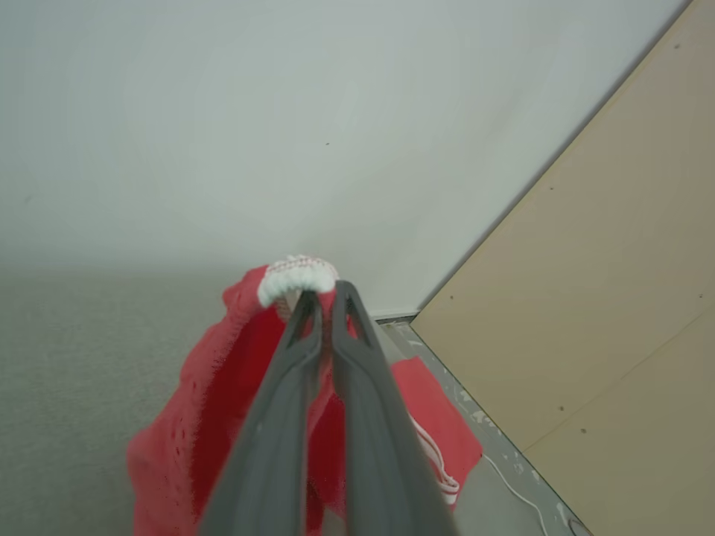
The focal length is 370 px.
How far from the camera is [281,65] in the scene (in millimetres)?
502

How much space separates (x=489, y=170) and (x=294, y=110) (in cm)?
67.9

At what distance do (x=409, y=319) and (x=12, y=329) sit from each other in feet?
4.242

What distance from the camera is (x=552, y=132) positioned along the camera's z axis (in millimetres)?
1081

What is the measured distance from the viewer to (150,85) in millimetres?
413

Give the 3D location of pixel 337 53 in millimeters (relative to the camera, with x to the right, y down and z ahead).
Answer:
(-29, -318, 544)

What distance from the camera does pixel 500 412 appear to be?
1.094 meters

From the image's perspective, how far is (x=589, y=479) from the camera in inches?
36.70

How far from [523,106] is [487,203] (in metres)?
0.338

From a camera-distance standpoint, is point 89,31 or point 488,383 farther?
point 488,383

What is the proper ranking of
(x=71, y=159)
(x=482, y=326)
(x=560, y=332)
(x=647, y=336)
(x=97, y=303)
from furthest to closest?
1. (x=482, y=326)
2. (x=560, y=332)
3. (x=647, y=336)
4. (x=71, y=159)
5. (x=97, y=303)

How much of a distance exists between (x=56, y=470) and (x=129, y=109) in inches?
15.48

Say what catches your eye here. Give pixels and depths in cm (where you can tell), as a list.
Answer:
- garment (202, 417)
- tan panel (627, 261): 95.0 cm

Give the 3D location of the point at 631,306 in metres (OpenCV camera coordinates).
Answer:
(0.681, 0.096, 0.938)

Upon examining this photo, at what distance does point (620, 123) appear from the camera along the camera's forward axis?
0.977 metres

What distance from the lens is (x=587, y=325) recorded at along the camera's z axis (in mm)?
993

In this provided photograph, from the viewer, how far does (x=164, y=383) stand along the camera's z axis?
1.010 ft

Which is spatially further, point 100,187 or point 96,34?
point 100,187
